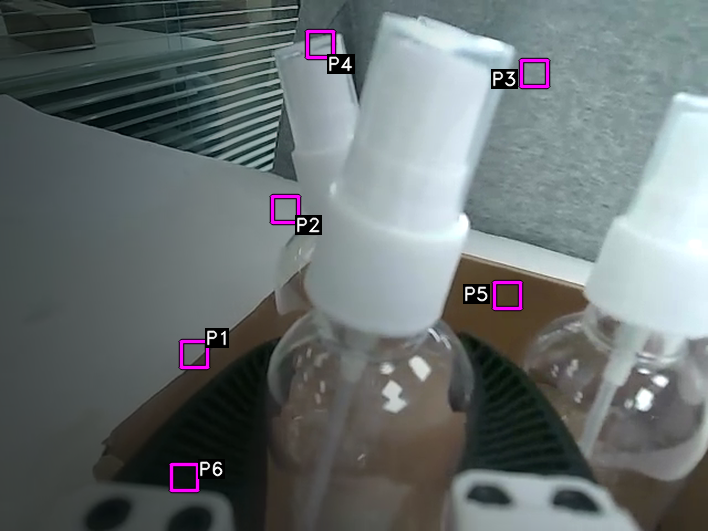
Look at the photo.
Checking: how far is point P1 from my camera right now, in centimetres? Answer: 24.1
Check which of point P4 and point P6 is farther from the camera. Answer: point P4
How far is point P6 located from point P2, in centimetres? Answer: 29.6
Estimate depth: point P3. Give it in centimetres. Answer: 31.0
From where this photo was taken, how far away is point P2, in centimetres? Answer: 36.7
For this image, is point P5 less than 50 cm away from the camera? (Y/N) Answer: Y
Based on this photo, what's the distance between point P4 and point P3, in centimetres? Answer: 23.6
